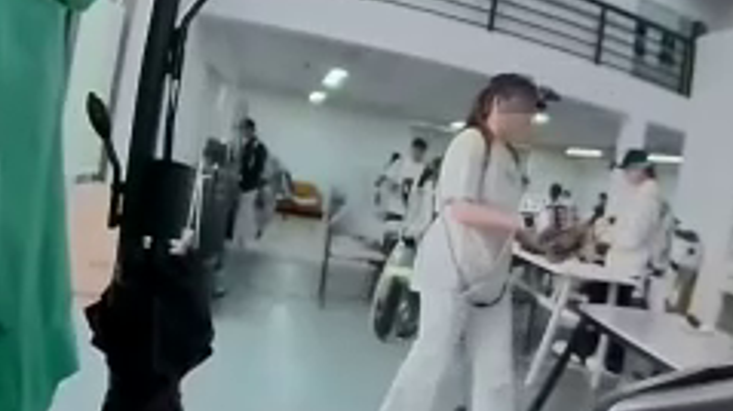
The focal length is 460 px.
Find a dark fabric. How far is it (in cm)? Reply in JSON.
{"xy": [148, 323], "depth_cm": 32.3}
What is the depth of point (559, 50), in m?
4.74
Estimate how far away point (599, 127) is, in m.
5.09
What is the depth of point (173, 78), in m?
0.38
